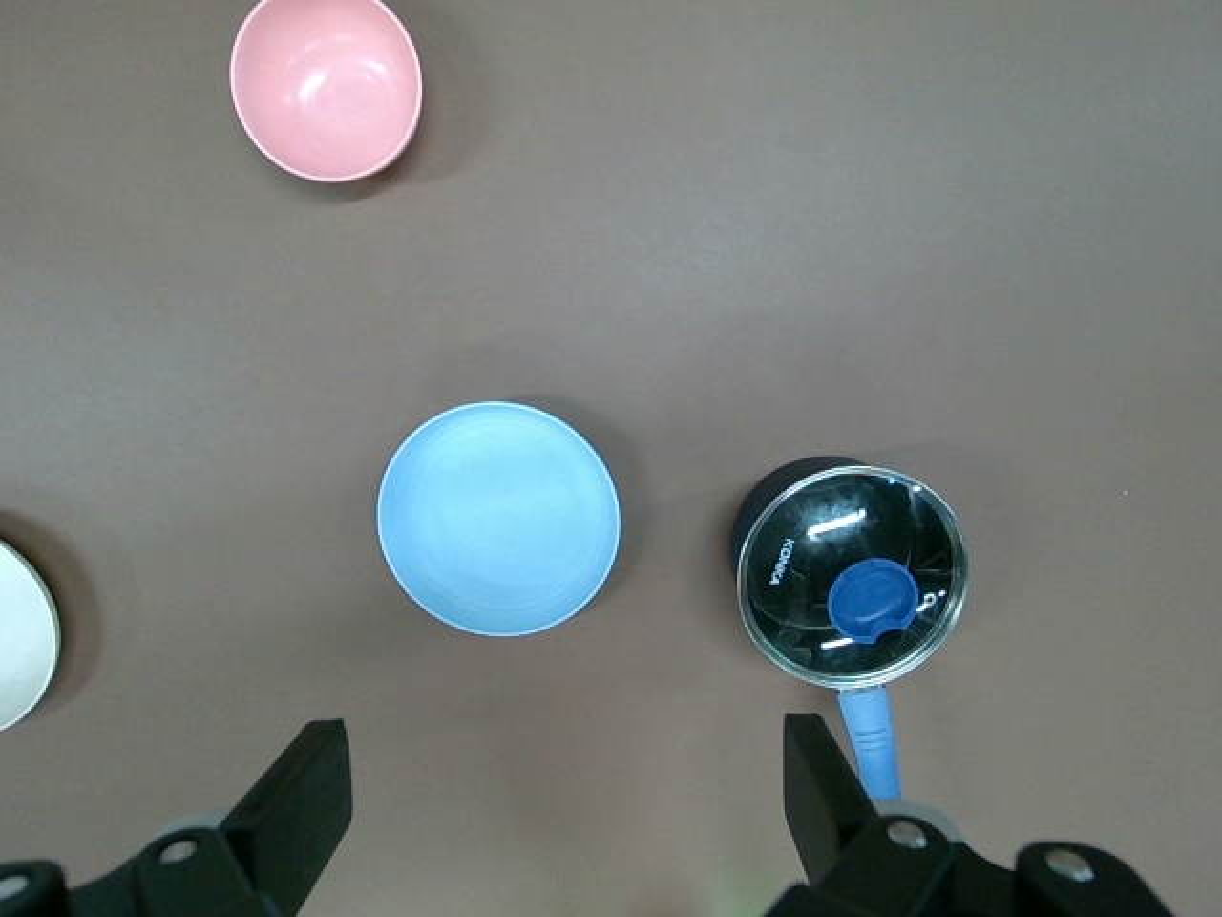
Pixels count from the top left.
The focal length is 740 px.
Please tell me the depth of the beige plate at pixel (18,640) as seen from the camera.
61.4 centimetres

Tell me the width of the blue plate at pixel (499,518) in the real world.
19.7 centimetres

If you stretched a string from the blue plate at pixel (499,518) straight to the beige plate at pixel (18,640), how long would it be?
41.7 centimetres

